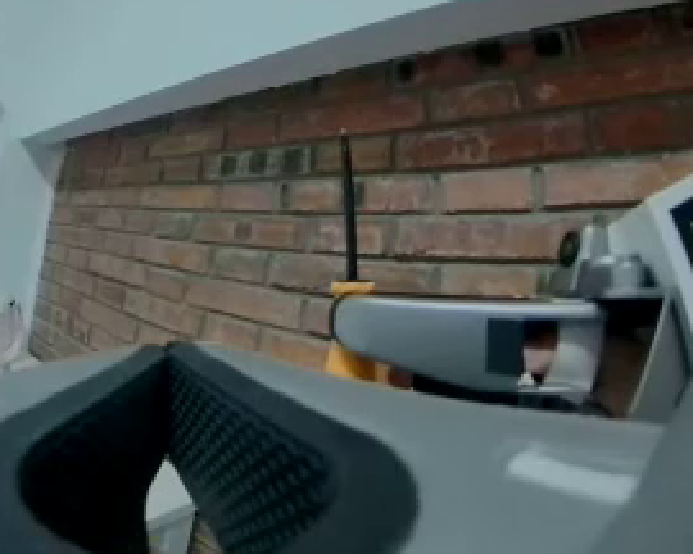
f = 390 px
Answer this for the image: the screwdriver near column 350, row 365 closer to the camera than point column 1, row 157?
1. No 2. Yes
2.
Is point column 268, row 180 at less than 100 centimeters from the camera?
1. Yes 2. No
1.
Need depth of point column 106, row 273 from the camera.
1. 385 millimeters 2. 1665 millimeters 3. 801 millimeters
3.
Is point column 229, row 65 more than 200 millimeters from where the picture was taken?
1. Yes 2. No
1.
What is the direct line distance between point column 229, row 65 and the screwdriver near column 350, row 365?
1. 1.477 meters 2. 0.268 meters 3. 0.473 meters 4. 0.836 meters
3.
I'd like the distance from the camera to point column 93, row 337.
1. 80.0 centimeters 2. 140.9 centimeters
1.
